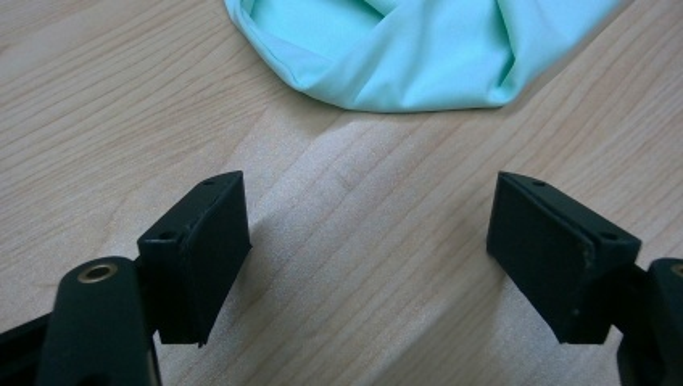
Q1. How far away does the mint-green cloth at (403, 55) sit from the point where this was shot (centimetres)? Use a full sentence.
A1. The mint-green cloth at (403, 55) sits 12.3 centimetres from the camera.

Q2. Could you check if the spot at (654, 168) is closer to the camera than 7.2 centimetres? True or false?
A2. False

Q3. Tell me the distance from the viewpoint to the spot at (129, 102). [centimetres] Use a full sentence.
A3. Relative to the camera, the spot at (129, 102) sits at a depth of 12.8 centimetres.

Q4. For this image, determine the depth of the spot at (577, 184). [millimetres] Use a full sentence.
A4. The spot at (577, 184) lies at roughly 114 millimetres from the camera.

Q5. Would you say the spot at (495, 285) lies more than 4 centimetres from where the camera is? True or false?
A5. True

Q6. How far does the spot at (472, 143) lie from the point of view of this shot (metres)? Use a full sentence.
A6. The spot at (472, 143) sits 0.121 metres from the camera.

